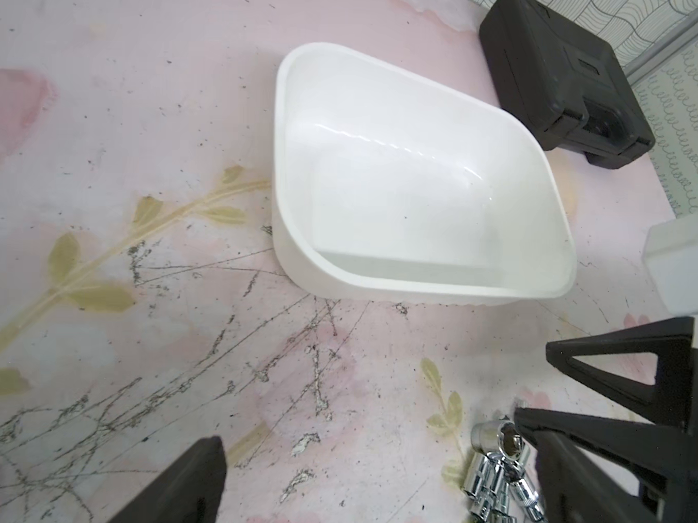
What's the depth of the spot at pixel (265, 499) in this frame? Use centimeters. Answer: 19.4
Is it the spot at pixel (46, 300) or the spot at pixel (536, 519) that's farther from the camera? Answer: spot at pixel (536, 519)
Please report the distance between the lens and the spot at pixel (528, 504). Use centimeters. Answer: 24.4
